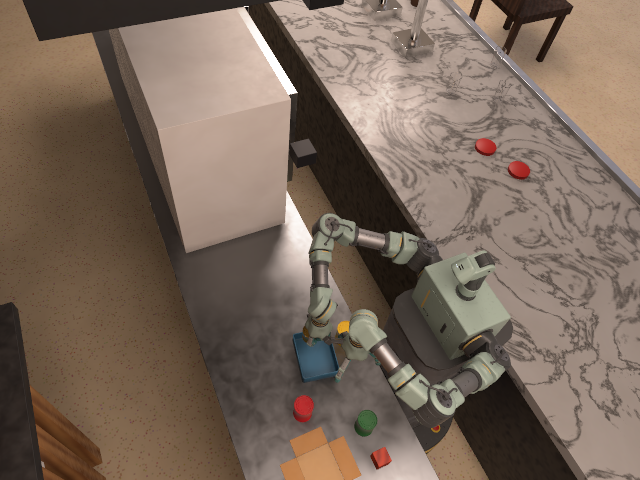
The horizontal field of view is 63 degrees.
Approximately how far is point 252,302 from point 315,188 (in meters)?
1.744

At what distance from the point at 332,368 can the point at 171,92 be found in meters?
1.132

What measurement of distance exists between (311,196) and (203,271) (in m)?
1.624

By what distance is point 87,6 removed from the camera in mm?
943

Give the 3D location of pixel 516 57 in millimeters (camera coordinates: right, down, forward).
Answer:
(1817, -1687, 4804)

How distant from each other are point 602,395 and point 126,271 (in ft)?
8.527

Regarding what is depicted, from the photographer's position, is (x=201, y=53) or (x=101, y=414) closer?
(x=201, y=53)

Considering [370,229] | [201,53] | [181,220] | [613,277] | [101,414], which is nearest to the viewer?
[201,53]

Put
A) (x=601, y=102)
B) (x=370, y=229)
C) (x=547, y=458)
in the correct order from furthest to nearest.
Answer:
1. (x=601, y=102)
2. (x=370, y=229)
3. (x=547, y=458)

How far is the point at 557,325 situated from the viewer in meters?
2.174

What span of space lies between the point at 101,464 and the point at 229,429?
1.175 meters

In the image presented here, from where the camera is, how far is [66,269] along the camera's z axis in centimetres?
316.1

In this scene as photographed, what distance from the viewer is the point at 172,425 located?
2.697 m

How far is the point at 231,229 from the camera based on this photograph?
2188 millimetres

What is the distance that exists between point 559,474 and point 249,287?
1.463m

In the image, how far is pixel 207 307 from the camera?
2053 millimetres

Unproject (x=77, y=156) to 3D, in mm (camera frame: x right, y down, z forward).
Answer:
(-1717, -591, 3679)

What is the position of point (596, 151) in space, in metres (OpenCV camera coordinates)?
(1.470, -0.470, 2.762)

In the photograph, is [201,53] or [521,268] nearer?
[201,53]

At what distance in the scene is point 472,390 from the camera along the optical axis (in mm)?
1504

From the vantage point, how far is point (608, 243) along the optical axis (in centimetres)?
244.9

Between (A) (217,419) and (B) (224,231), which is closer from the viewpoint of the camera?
(B) (224,231)

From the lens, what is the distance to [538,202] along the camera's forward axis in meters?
2.559
